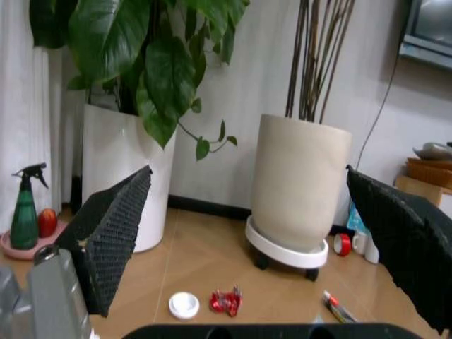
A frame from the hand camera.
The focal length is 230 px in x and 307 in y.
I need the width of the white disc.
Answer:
9.4 cm
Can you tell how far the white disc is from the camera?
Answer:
70.0 cm
